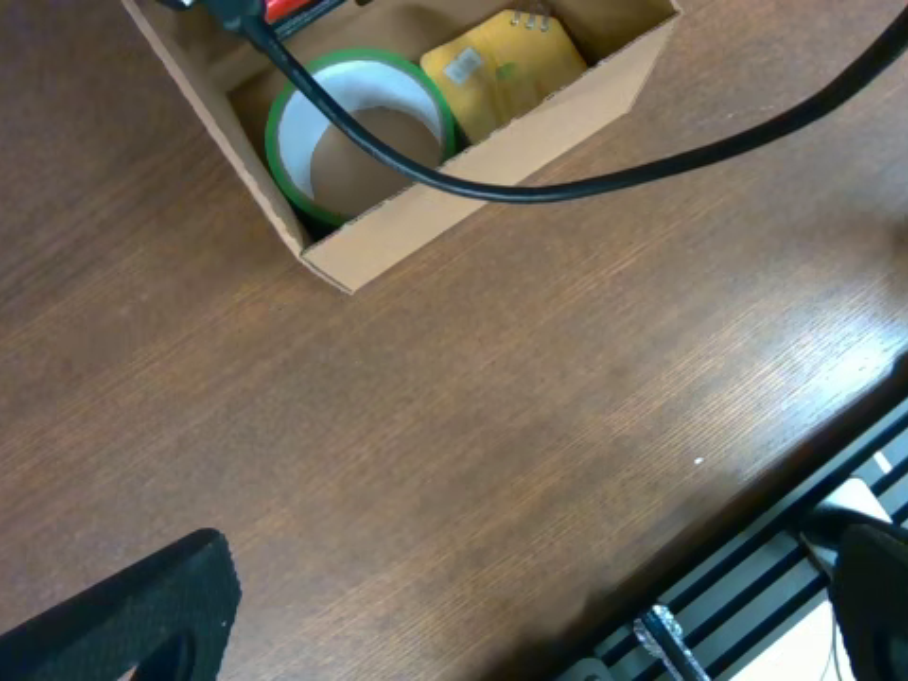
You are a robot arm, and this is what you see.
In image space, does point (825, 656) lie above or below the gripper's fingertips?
Point (825, 656) appears below the gripper's fingertips in the photo.

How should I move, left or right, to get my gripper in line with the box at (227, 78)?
My answer: left.

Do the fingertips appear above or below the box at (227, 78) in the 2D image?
The fingertips appear below the box at (227, 78) in the 2D image.

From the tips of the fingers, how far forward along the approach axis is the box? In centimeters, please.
The box is 28.8cm ahead.

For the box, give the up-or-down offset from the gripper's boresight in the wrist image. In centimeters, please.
About 5.5cm up.

